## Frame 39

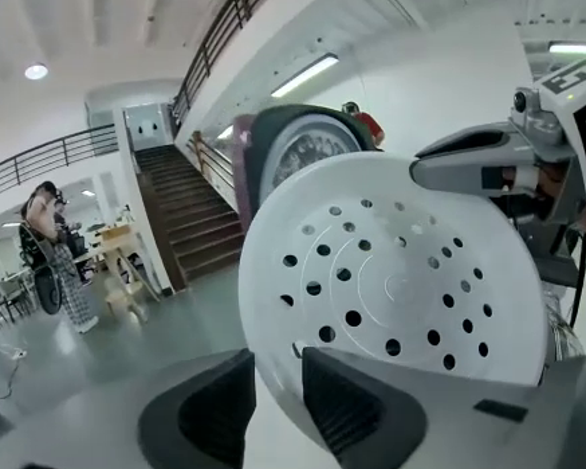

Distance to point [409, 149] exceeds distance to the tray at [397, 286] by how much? 209.0 centimeters
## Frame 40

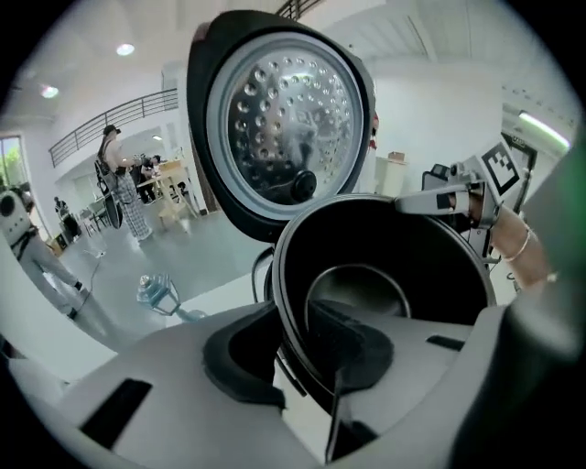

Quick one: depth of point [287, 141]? 14.1 centimeters
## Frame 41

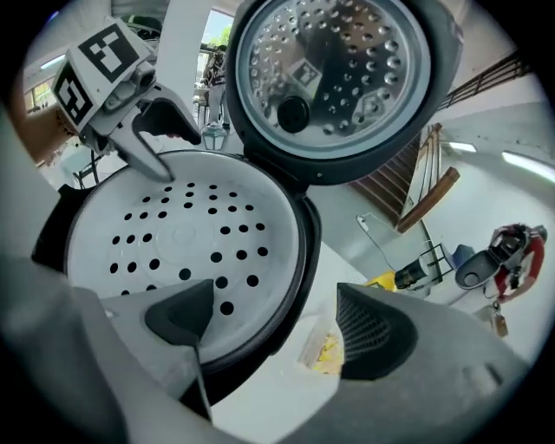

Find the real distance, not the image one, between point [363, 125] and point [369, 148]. 2.4 centimeters
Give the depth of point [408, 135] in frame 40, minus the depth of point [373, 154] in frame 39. 131.7 centimeters
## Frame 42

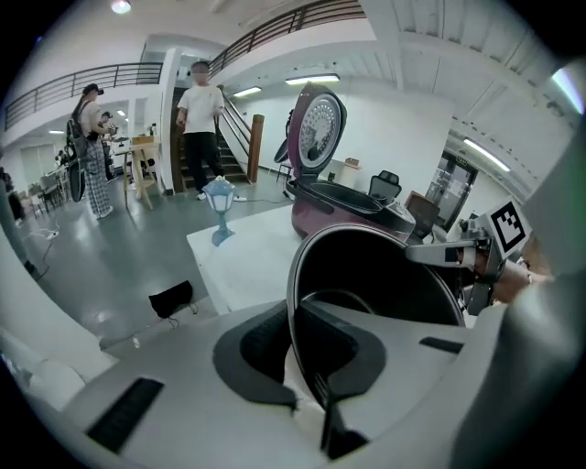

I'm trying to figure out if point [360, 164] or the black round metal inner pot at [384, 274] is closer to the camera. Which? The black round metal inner pot at [384, 274]
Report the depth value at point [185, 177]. 180.3 centimeters
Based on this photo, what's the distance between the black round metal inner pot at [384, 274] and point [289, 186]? 32.3 centimeters
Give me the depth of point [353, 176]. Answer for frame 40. 23.0 centimeters
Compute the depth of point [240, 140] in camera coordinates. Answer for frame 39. 17.0 centimeters
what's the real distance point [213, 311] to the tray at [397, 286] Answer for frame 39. 171.6 centimeters
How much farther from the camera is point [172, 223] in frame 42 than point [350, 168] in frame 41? 101.9 centimeters
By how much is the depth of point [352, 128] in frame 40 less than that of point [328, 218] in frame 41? 114.9 centimeters
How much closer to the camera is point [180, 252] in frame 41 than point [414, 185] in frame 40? 162.0 centimeters
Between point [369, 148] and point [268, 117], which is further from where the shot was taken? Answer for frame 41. Point [268, 117]
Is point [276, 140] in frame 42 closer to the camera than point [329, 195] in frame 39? No
